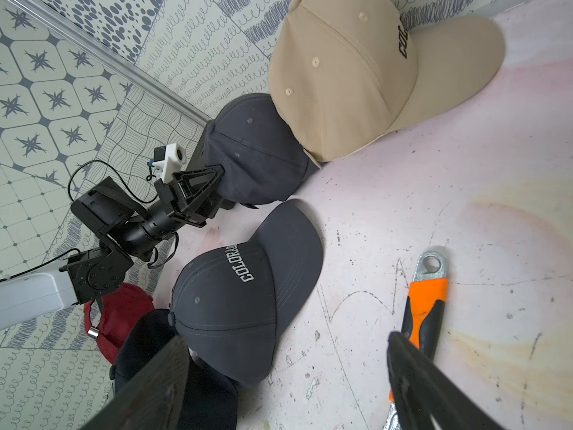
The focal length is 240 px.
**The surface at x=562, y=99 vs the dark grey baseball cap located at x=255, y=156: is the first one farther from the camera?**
No.

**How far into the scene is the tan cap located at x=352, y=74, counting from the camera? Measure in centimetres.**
Approximately 23.7 cm.

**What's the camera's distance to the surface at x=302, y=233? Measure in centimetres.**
The surface at x=302, y=233 sits about 32.5 cm away.

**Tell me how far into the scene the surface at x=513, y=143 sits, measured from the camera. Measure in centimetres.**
Close to 20.9 cm.

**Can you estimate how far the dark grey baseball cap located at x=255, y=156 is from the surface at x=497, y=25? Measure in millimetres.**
It comes to 300 mm.

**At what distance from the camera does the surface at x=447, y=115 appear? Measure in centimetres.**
I'd estimate 25.8 cm.

